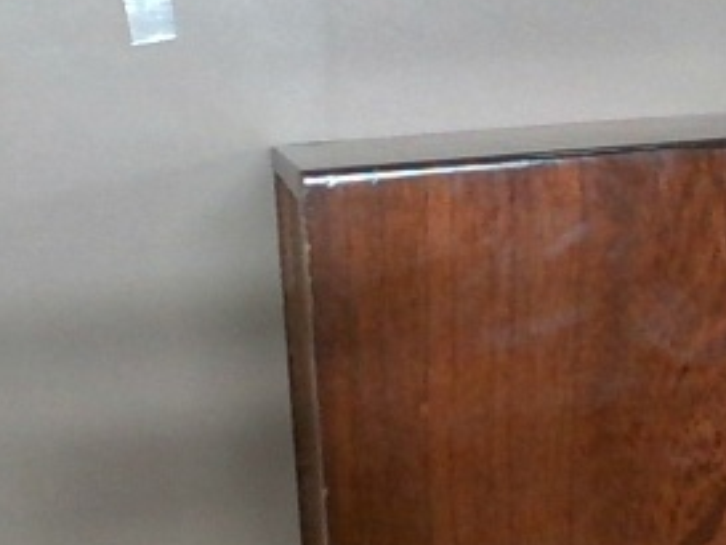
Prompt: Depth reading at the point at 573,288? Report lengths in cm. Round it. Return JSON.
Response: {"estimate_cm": 37}

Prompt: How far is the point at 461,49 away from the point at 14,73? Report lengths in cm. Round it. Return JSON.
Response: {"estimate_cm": 24}

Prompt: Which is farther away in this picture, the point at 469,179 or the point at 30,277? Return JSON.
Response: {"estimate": "point at 30,277"}

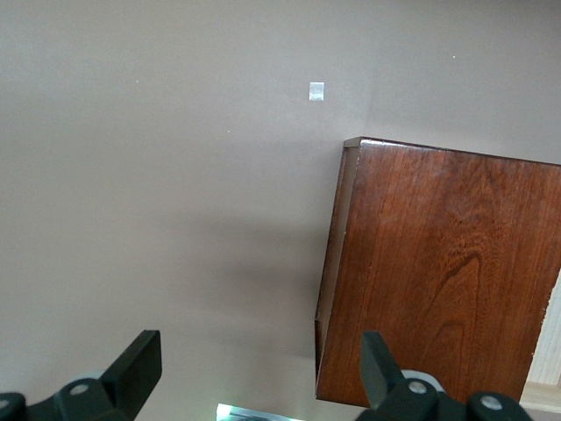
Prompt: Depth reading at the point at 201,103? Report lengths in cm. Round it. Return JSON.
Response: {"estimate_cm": 59}

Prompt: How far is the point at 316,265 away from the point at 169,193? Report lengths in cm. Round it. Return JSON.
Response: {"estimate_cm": 30}

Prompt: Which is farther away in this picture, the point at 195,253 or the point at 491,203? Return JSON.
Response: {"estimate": "point at 195,253"}

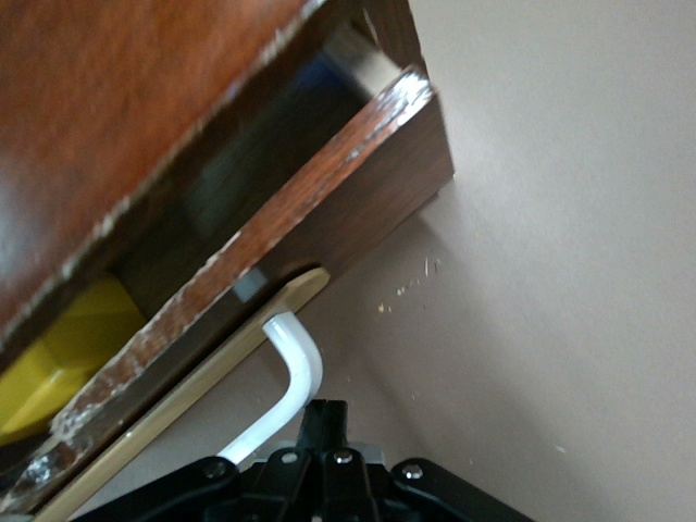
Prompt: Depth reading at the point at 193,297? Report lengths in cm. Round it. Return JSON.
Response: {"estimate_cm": 14}

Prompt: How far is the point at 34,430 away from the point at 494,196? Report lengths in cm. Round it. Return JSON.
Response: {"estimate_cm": 28}

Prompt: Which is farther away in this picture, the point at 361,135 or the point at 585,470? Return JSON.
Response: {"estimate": "point at 585,470"}

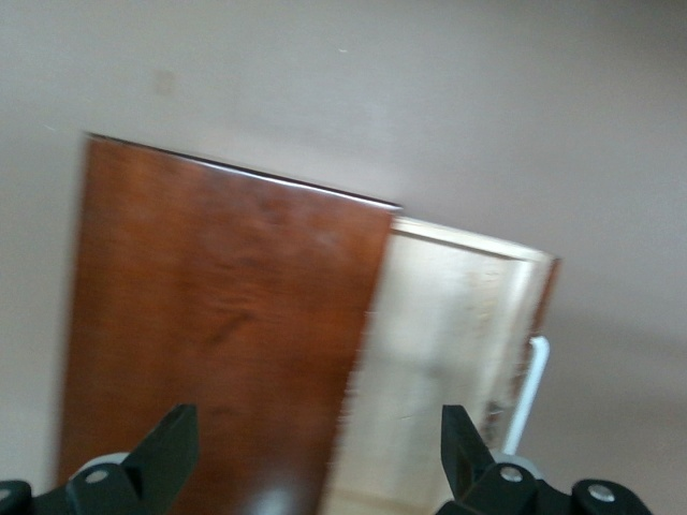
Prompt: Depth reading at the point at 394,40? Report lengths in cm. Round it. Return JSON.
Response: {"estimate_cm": 49}

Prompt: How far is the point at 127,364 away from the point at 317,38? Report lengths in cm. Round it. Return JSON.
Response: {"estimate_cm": 42}

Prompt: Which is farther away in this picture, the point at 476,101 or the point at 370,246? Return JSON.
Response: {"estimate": "point at 476,101"}

